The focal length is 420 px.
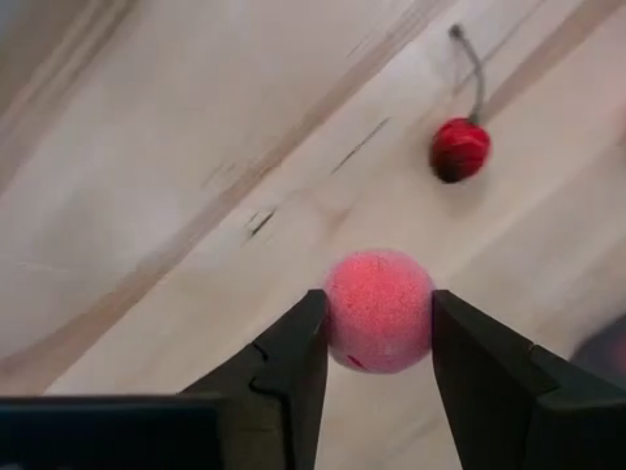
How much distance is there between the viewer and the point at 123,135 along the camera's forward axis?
15.0cm

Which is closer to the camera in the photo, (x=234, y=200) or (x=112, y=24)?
(x=112, y=24)

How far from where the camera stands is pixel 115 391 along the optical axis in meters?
0.191

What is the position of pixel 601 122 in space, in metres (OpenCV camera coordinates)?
(0.119, -0.047, 0.164)

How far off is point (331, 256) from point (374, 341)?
78mm

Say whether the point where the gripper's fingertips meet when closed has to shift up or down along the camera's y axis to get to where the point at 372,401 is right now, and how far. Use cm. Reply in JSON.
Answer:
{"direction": "down", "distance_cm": 6.4}

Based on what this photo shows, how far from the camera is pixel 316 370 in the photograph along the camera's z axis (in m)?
0.082

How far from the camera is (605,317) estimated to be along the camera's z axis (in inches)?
8.07

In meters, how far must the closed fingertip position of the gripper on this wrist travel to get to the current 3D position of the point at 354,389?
0.112

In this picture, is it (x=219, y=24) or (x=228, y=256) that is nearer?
(x=219, y=24)

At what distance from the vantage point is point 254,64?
14.5 centimetres

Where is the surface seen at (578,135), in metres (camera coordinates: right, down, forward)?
(0.110, -0.041, 0.165)

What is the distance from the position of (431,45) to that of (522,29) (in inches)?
1.38

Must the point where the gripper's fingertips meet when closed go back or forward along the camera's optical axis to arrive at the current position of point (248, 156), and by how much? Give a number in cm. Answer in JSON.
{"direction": "forward", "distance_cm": 4.8}

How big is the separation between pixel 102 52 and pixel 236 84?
0.138ft

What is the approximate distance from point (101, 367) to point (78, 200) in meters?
0.075

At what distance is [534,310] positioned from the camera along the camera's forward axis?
198mm

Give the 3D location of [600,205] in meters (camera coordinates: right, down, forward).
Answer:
(0.130, -0.013, 0.179)

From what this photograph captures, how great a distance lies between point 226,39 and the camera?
0.463ft

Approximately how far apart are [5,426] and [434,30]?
0.156 meters

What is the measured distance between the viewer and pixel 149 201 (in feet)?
0.524

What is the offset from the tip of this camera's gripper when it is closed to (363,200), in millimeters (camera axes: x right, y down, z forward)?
(1, -34, 59)

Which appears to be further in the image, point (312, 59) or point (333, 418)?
point (333, 418)

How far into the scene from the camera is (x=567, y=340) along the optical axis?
8.18 inches

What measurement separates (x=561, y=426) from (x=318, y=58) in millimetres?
131

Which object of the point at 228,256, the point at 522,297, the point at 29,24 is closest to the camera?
the point at 29,24

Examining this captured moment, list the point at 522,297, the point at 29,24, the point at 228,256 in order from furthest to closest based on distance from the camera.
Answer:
the point at 522,297 → the point at 228,256 → the point at 29,24
